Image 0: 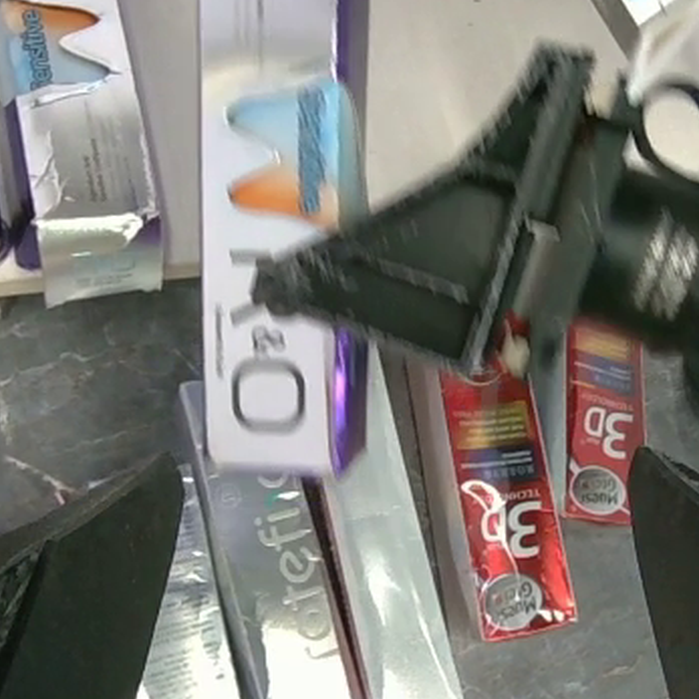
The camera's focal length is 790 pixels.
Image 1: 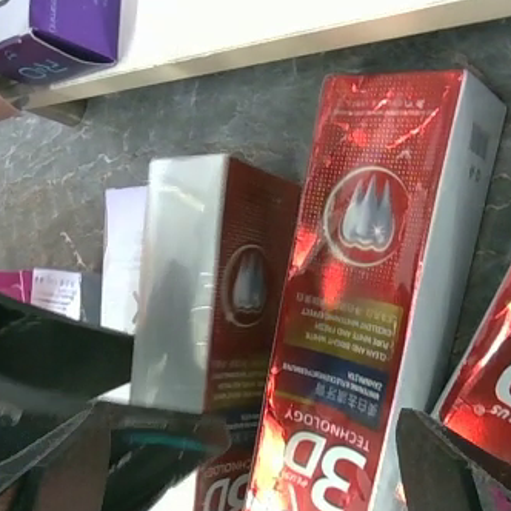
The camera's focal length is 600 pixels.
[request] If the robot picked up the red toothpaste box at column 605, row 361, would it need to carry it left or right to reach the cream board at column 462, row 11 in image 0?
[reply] Left.
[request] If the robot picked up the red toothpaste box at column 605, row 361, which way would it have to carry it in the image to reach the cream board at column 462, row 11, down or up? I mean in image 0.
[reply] Up.
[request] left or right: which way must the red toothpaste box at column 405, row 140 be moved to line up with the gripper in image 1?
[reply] Left.
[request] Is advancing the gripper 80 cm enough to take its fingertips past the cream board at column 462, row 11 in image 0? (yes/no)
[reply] Yes.
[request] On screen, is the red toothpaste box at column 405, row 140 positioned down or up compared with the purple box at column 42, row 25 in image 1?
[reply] Down.
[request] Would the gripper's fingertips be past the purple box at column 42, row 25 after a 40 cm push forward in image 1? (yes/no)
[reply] Yes.
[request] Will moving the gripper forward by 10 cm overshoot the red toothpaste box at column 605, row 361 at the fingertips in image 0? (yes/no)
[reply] No.
